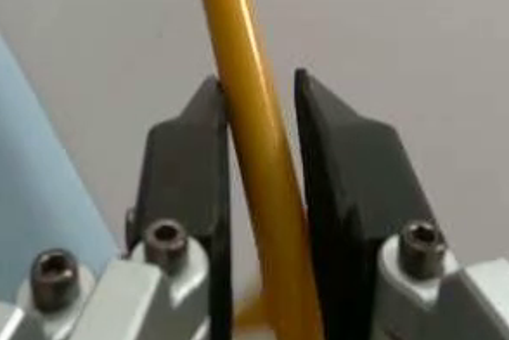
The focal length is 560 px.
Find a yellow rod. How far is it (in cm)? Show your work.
Location: (262, 129)
Edge pixels: (239, 161), (288, 150)
Apparent span = sqrt((288 - 239)^2 + (161 - 150)^2) = 50 px
Real span ≈ 1.1 cm
Distance = focal length * real span / apparent span = 560 * 1.1 / 50 = 12.3 cm
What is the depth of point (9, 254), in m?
0.62
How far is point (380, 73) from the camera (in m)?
0.70
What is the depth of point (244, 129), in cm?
12.4
